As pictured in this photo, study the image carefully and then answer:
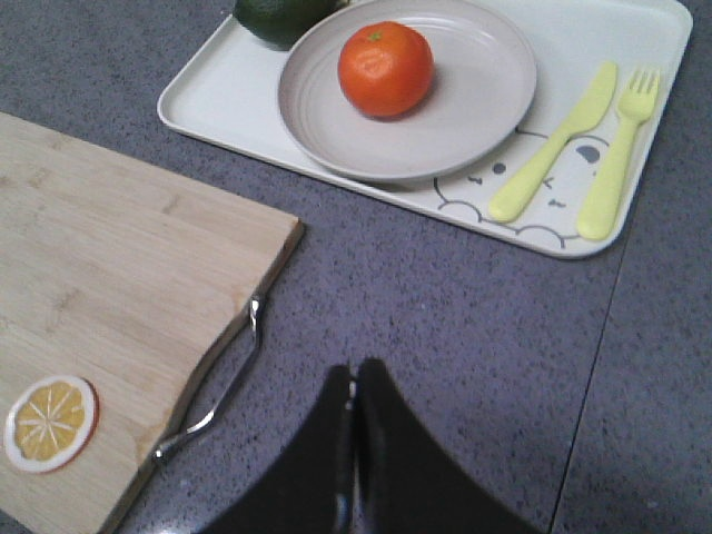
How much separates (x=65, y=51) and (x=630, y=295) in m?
0.547

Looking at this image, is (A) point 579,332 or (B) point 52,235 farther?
(B) point 52,235

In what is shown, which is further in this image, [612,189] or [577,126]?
[577,126]

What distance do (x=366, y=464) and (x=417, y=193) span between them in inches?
12.47

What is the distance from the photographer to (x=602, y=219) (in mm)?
352

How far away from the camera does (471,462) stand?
301 mm

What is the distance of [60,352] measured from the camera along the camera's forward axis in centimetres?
35.7

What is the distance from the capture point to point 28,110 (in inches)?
19.95

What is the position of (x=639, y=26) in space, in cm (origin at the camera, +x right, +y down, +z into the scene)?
(23.0, -18.3, 44.4)

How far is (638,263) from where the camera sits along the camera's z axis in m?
0.347

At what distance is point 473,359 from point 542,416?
0.158 ft

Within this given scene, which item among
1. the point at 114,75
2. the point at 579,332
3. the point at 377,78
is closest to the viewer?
the point at 579,332

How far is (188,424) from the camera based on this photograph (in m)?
0.332

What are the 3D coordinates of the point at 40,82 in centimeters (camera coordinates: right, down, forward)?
(-29.7, -16.3, 52.6)

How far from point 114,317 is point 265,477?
32.5cm

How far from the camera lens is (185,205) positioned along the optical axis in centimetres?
40.3

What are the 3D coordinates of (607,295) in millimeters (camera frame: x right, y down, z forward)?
(157, 25, 339)

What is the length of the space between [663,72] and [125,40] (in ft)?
1.568

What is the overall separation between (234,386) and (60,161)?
24.8 centimetres

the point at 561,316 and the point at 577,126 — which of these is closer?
the point at 561,316

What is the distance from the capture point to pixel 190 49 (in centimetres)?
51.9

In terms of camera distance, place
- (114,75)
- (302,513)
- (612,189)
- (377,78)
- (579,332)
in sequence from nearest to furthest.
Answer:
1. (302,513)
2. (579,332)
3. (612,189)
4. (377,78)
5. (114,75)

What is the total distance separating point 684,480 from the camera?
0.926 feet
